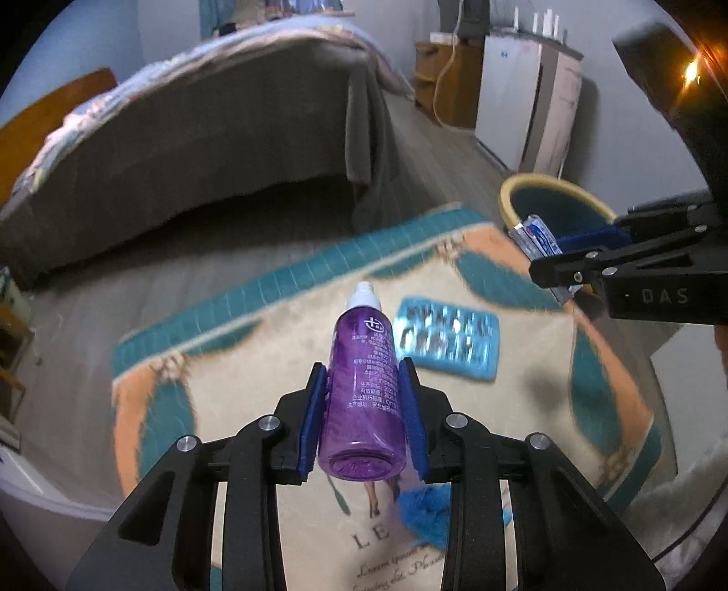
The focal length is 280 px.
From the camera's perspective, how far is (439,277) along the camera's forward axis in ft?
0.930

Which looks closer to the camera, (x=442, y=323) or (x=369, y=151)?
(x=442, y=323)

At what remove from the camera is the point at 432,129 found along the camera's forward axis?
1.219 meters

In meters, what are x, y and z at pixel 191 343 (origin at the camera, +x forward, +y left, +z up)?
(0.238, 0.172, -0.043)

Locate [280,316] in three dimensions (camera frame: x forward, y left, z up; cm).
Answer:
(25.9, 8.0, -1.5)

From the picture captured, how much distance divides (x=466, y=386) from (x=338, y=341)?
5.67 inches

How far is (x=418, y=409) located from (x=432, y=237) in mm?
256

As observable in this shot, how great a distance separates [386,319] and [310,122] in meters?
0.537

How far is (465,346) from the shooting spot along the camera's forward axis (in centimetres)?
23.0

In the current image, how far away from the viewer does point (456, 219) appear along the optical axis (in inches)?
13.04

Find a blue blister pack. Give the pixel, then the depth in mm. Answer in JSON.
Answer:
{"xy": [448, 343], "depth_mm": 234}

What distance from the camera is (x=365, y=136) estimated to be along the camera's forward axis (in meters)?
0.511

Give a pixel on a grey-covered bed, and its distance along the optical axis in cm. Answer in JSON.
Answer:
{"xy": [204, 136], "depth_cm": 48.6}

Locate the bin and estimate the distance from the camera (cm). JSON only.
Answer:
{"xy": [546, 186], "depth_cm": 37.9}

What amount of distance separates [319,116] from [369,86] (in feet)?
0.401

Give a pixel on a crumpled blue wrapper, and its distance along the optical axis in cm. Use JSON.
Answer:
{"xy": [427, 513], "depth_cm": 13.7}

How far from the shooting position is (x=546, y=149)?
745 millimetres

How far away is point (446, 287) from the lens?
0.906 ft

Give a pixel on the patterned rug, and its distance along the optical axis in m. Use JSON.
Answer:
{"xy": [273, 345], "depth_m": 0.244}

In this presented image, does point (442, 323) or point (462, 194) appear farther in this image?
point (462, 194)

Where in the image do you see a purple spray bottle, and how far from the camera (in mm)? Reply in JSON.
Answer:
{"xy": [364, 386], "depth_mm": 98}

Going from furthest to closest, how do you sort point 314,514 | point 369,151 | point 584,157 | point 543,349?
1. point 584,157
2. point 369,151
3. point 543,349
4. point 314,514

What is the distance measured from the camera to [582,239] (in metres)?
0.133
